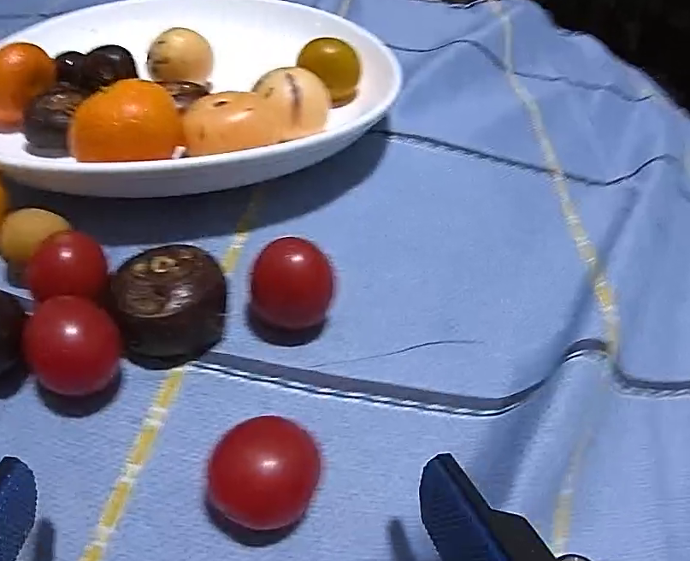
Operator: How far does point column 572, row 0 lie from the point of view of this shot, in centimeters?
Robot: 183.4 cm
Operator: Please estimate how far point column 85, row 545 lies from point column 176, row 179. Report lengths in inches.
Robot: 5.1 in
